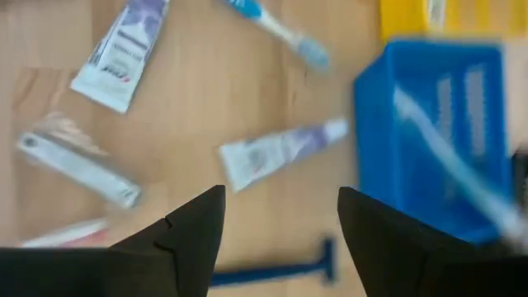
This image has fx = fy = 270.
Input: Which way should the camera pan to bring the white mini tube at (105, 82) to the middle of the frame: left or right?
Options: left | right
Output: left
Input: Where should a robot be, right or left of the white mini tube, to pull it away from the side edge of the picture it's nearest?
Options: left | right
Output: right
